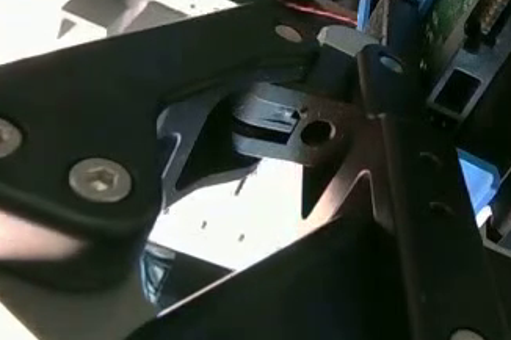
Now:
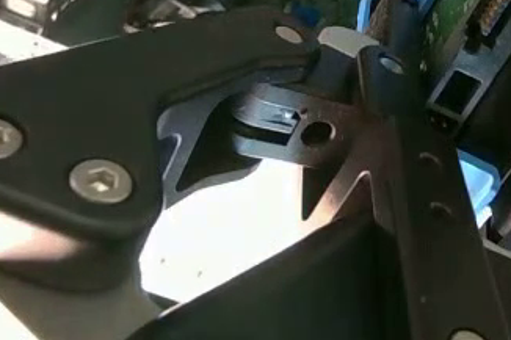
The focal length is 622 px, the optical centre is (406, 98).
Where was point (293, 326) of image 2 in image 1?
on the gripper
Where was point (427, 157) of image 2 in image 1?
on the gripper
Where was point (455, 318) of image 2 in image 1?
on the gripper
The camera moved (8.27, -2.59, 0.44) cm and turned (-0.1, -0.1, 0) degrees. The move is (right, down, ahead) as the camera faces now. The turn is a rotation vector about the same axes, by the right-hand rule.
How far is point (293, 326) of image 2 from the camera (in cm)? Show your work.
In image 1: it moves with the camera, so can't triangulate
Depth: about 6.7 cm
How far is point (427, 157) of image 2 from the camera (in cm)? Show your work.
In image 1: it moves with the camera, so can't triangulate
Depth: about 9.4 cm
